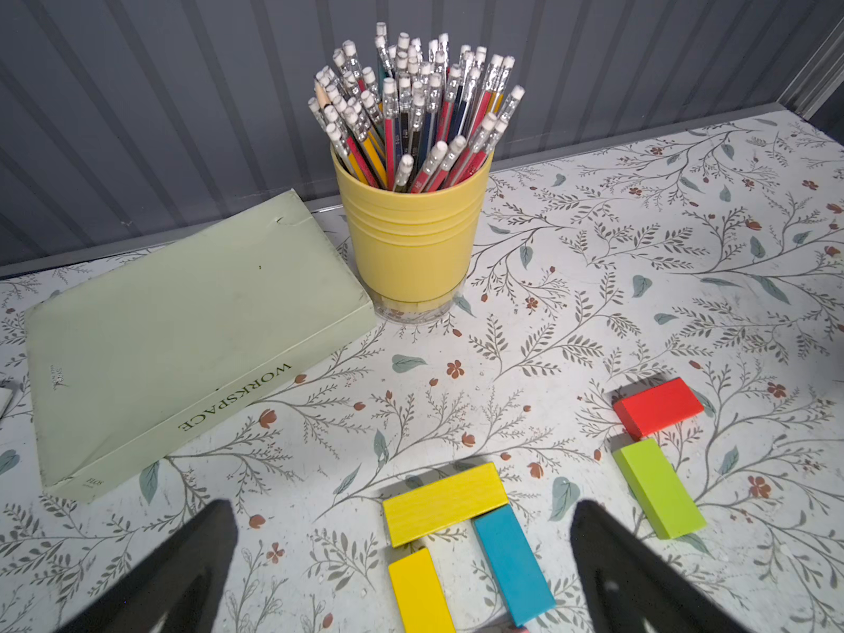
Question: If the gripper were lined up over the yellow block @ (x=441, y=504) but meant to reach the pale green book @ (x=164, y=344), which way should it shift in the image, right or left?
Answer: left

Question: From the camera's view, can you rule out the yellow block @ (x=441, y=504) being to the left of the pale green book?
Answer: yes

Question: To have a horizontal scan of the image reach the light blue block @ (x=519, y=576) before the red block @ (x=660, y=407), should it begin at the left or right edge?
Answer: left

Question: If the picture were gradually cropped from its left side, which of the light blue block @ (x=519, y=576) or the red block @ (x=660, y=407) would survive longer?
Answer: the red block

